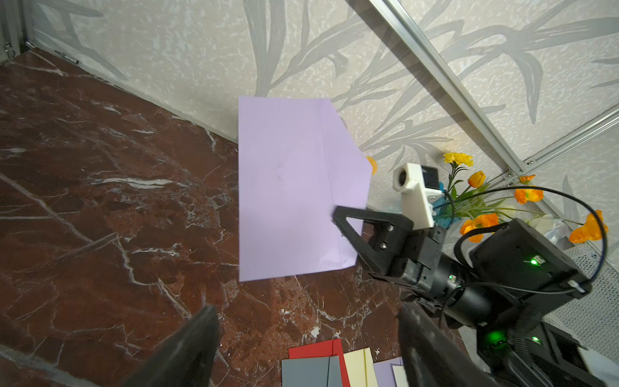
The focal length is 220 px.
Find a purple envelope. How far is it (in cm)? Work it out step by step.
Location: (304, 167)
Endpoints: (304, 99), (306, 273)
Size in the image = √((306 - 304)² + (273 - 99)²) = 174 px
Actual size ≈ 20.4 cm
Distance from the camera = focal length × actual size / size in the image = 220 × 20.4 / 174 = 25.8 cm
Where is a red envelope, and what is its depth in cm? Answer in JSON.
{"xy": [325, 348], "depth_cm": 37.4}
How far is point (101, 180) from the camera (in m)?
0.312
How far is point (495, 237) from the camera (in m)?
0.228
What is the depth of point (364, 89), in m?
0.517
